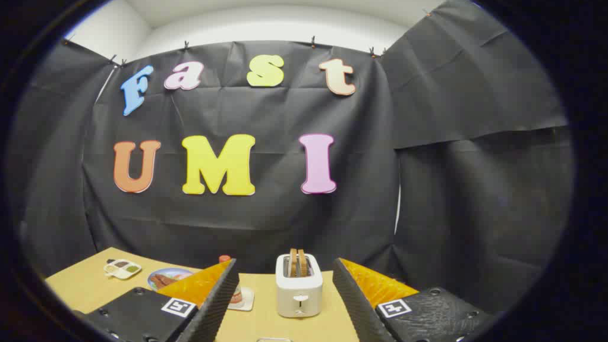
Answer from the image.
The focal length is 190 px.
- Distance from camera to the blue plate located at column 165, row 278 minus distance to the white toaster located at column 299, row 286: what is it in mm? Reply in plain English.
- 65 mm farther.
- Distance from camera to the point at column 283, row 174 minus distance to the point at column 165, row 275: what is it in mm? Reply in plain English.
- 392 mm farther.
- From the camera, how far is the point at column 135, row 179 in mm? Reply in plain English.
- I'd say 665 mm.
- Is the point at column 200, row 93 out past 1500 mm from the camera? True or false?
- false
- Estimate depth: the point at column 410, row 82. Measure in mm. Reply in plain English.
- Close to 834 mm.
